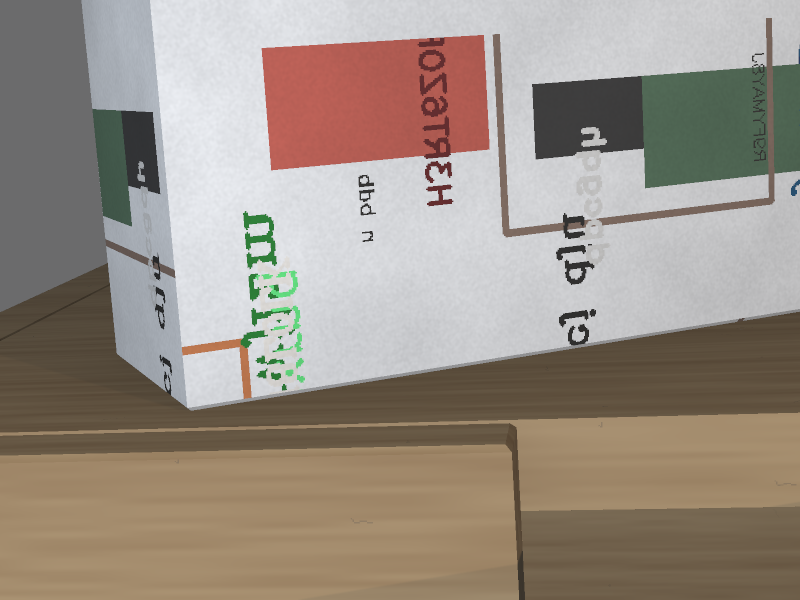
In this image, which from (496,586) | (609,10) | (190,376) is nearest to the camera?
(496,586)

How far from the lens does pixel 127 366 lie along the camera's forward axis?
28.5 cm

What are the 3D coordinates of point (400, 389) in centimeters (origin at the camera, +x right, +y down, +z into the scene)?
(0.0, 1.6, 25.1)

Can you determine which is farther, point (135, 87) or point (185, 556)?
point (135, 87)

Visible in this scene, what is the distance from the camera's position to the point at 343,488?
216 mm

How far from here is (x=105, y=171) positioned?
0.923 feet

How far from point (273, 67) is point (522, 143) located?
0.168 feet

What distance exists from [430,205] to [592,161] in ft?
0.12

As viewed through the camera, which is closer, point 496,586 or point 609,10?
point 496,586

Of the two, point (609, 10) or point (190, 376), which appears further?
point (609, 10)

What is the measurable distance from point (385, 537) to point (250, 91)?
0.264 ft

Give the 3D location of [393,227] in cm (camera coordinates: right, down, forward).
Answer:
(-0.1, -1.3, 25.5)

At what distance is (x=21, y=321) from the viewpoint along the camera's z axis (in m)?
0.34

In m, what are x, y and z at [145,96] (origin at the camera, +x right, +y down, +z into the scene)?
(-0.044, -0.036, 0.243)

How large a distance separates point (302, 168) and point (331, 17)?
27 mm

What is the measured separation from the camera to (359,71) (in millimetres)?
248

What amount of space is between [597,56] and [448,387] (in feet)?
0.23

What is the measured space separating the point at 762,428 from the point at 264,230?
9.1 cm

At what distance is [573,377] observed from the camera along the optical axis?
25.2 cm

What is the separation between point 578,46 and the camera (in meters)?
0.27

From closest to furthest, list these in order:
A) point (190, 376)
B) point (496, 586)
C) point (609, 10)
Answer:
point (496, 586)
point (190, 376)
point (609, 10)

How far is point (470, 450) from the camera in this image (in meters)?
0.21

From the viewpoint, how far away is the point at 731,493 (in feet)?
0.73
